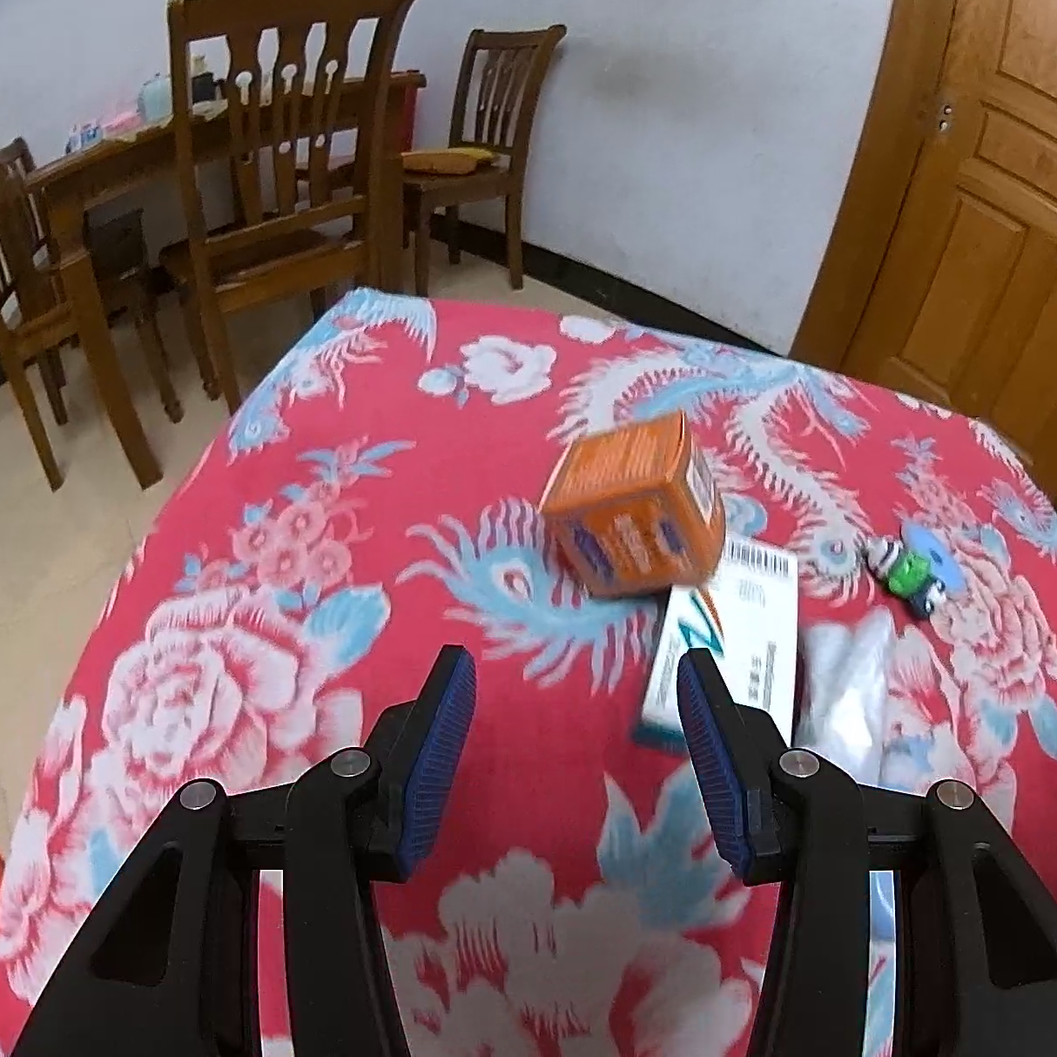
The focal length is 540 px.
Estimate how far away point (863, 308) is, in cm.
127.6
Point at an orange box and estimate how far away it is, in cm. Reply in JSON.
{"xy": [634, 508], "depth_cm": 16.8}
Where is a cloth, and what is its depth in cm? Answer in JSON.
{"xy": [358, 524], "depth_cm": 21.2}
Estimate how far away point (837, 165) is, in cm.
94.9
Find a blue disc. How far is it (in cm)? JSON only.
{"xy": [924, 540], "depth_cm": 25.0}
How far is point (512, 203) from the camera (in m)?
1.456
